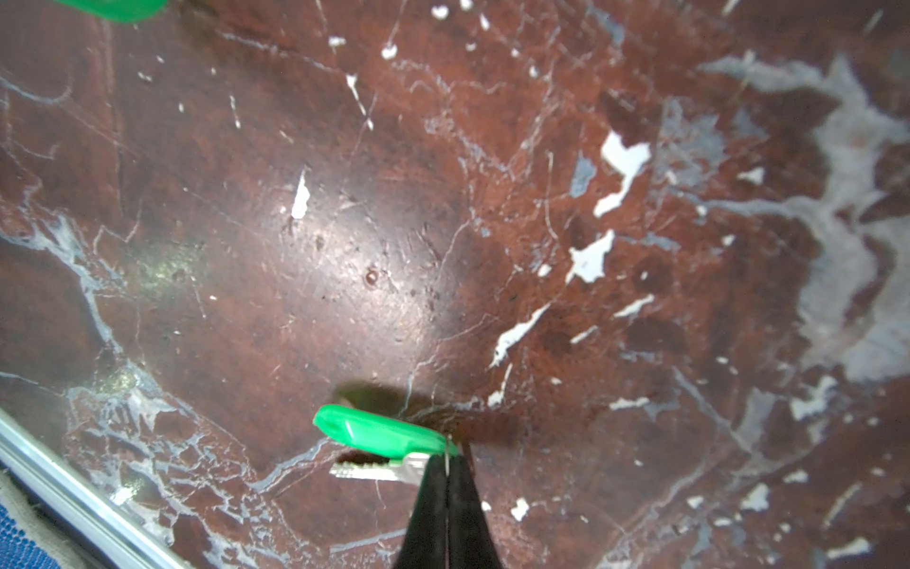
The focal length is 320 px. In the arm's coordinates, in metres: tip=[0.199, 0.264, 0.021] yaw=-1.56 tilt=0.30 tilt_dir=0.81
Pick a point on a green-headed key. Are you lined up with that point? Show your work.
Green-headed key: pixel (378, 434)
Where the gripper would land: (448, 437)
Gap right in the picture ≈ -0.022 m
Gap up in the picture ≈ 0.003 m
Picture right, in the arm's axes = (cos(yaw), sin(yaw)) = (cos(-1.56), sin(-1.56)) = (0.011, -1.000)
Picture up, in the arm's axes = (-sin(yaw), cos(yaw)) = (1.000, 0.011)
Move = gap right * picture right + gap up * picture up = -0.022 * (0.011, -1.000) + 0.003 * (1.000, 0.011) = (0.003, 0.022) m
New position = tip + move = (0.199, 0.264) + (0.003, 0.022) = (0.202, 0.286) m
Length of the move = sqrt(0.003^2 + 0.022^2) = 0.022 m
Lined up (within 0.02 m)? 0.022 >= 0.02, so no
